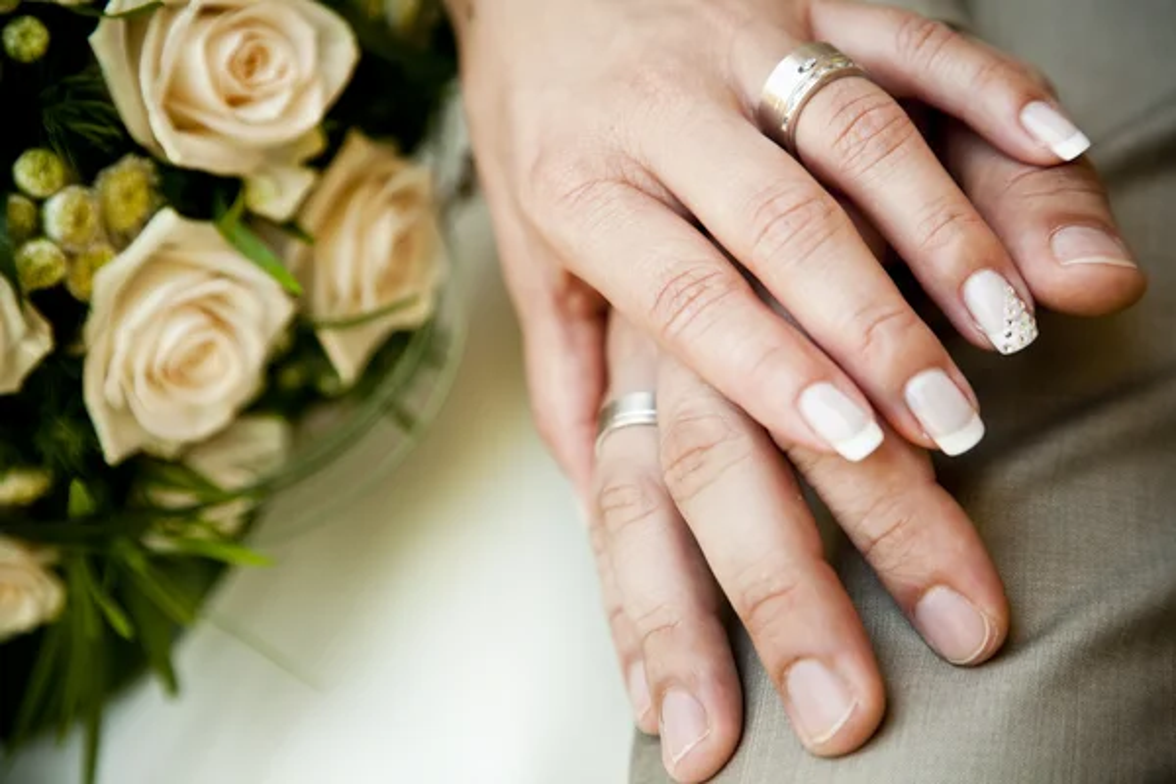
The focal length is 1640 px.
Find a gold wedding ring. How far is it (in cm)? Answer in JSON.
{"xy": [800, 87], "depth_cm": 33.2}
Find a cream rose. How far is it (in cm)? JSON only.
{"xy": [177, 338], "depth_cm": 33.3}
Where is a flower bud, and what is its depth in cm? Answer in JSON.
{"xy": [128, 196], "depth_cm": 32.8}
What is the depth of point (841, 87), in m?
0.33
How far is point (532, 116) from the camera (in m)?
0.37
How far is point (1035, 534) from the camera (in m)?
0.31
